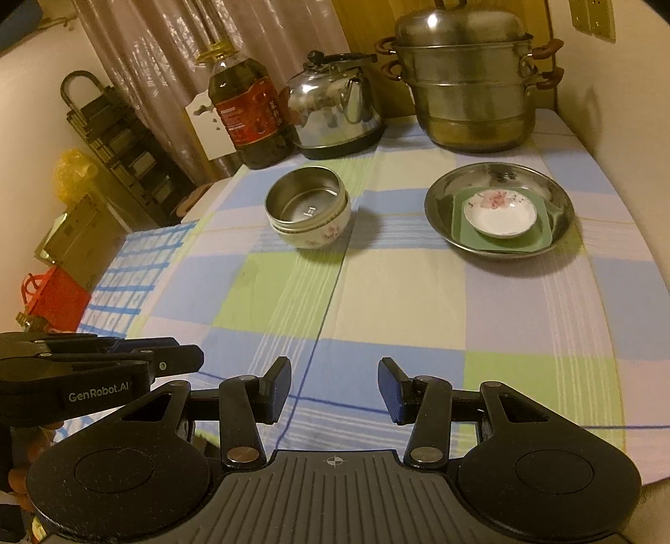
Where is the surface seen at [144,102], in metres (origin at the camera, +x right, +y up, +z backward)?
(-1.401, 1.389, -1.699)

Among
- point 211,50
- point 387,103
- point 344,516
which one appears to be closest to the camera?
point 344,516

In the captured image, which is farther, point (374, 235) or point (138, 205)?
point (138, 205)

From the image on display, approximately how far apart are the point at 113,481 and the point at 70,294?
1.73 m

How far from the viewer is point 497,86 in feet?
1.28

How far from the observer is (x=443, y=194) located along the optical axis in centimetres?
42.8

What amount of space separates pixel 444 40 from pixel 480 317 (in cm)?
45.2

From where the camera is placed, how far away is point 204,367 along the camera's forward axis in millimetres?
399

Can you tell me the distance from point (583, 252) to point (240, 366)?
1.565 ft

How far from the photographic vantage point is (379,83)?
65.0 centimetres

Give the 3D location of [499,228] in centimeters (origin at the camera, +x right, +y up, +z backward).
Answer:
(22.6, 8.4, -37.7)

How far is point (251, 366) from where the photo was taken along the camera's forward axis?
379mm

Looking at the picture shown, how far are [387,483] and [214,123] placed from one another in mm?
1830

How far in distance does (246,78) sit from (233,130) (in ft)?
0.46

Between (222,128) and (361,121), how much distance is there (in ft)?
3.97

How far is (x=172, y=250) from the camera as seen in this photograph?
1243 mm

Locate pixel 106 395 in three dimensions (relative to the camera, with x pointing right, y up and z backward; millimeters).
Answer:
(-106, -49, -112)

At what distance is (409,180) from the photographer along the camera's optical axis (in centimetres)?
52.6

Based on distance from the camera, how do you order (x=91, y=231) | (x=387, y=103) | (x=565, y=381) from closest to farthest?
(x=565, y=381), (x=387, y=103), (x=91, y=231)

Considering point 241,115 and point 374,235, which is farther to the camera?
point 241,115

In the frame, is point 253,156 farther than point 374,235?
Yes

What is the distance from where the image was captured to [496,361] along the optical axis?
280 millimetres

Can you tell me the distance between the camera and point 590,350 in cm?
24.1
